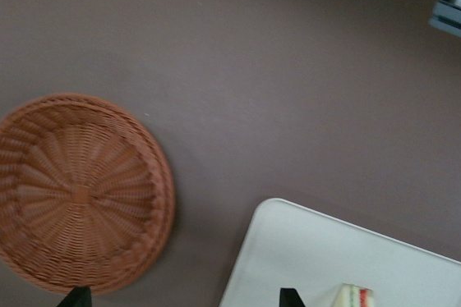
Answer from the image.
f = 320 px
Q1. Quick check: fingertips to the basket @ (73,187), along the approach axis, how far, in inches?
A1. 13.1

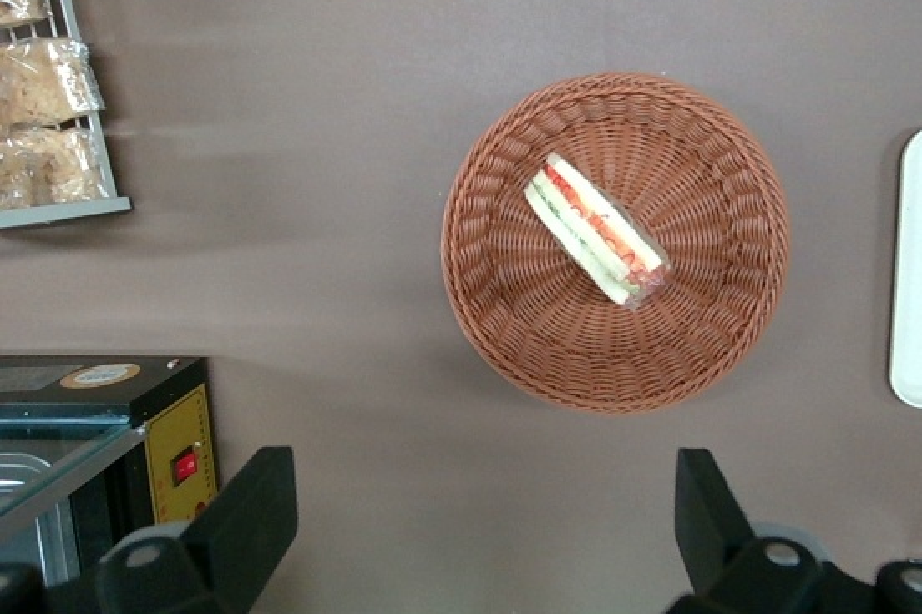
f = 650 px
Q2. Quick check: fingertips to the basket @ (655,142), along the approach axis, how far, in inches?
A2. 16.7

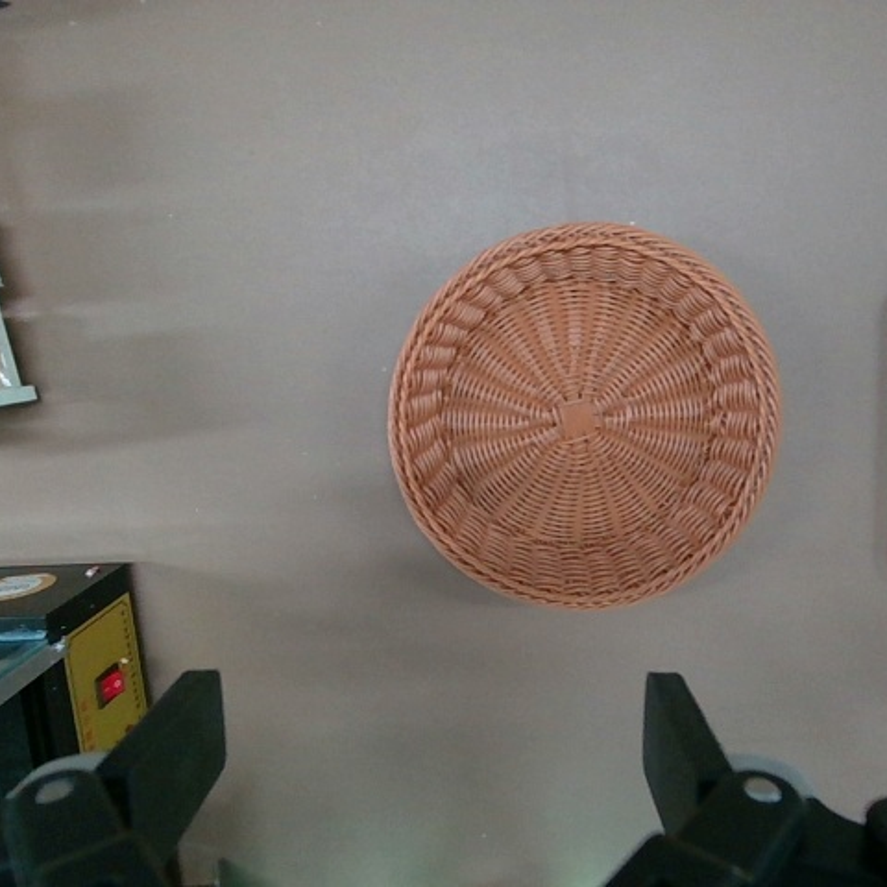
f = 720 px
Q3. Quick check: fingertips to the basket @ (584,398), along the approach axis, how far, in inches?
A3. 16.5

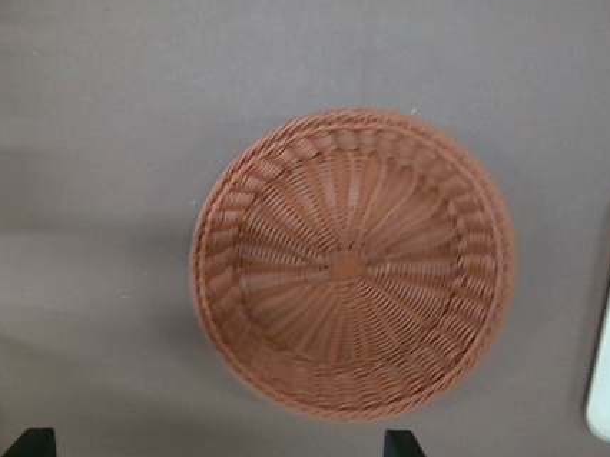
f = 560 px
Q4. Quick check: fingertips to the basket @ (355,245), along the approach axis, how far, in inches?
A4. 15.0

